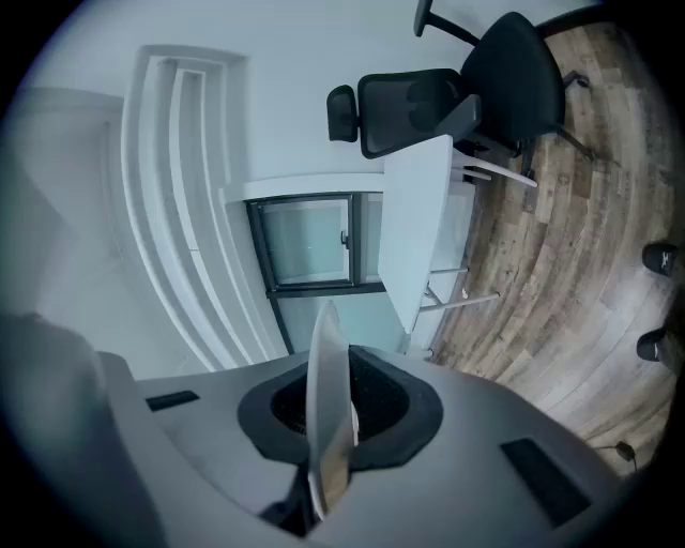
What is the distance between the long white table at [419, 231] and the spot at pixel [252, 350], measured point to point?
1785 millimeters
